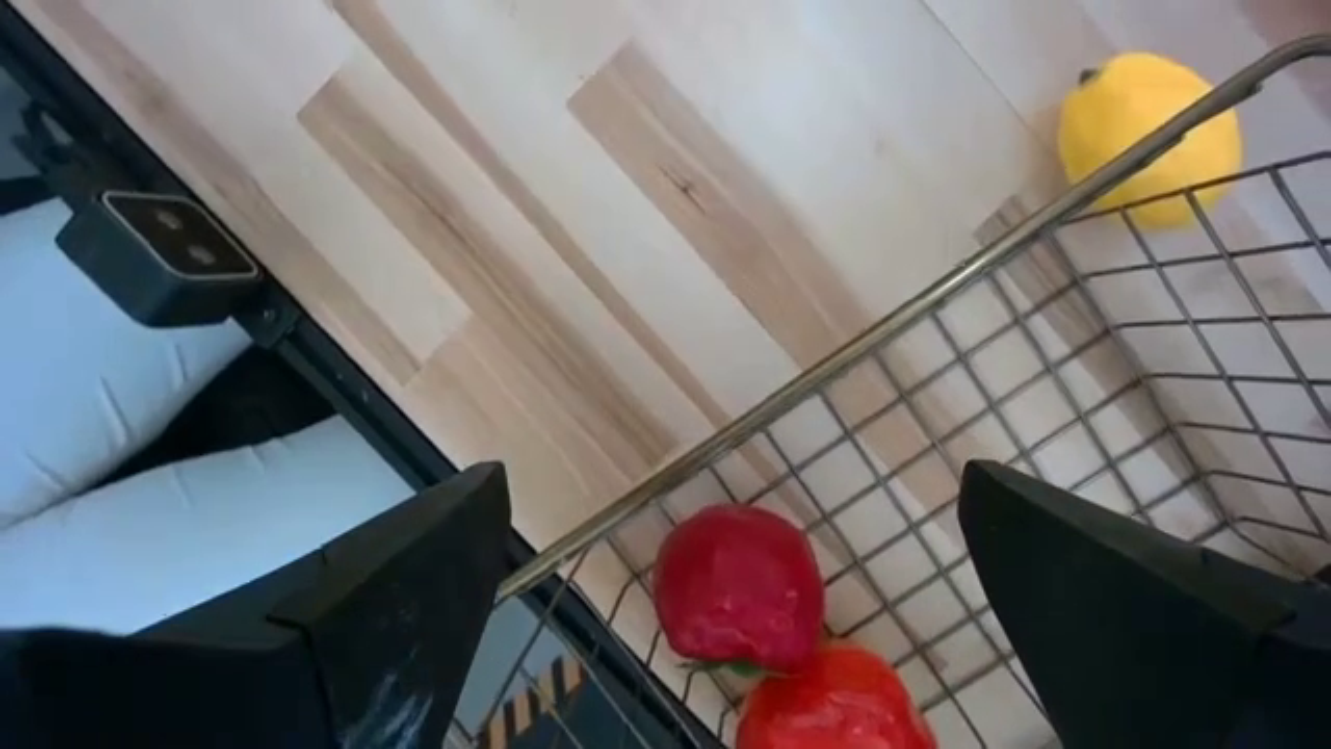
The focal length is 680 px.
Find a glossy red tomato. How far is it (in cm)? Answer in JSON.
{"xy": [839, 706], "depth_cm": 24.5}
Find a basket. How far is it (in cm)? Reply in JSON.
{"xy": [1103, 360], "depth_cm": 28.0}
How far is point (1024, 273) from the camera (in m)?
0.28
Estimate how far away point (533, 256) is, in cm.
28.4
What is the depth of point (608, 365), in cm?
28.9
